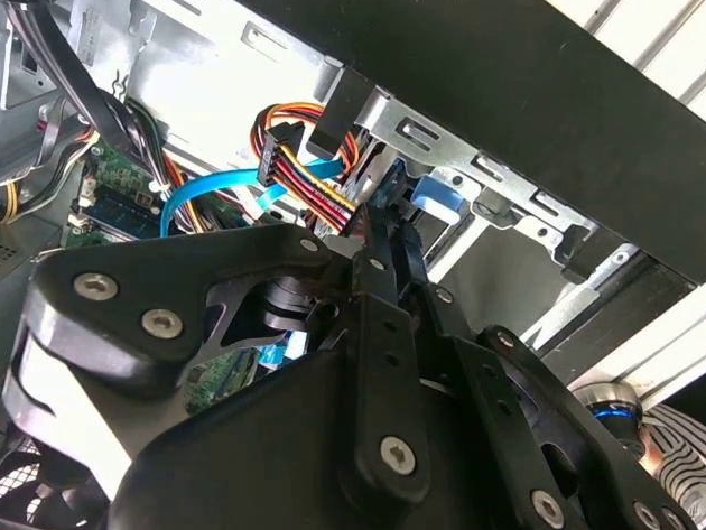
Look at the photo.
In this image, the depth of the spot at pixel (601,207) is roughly 5 inches.
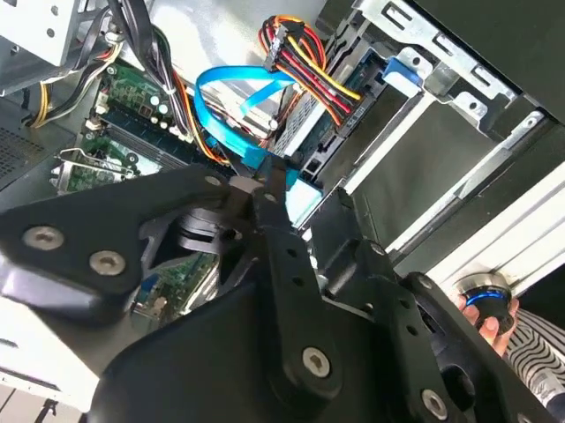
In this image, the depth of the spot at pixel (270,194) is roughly 5 inches.
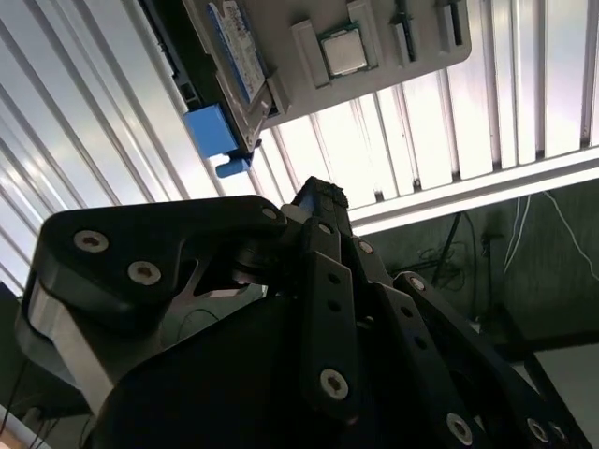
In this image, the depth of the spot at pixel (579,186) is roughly 50 inches.
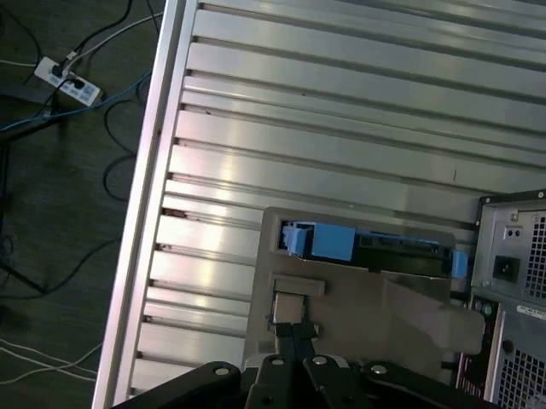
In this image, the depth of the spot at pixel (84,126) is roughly 48 inches.
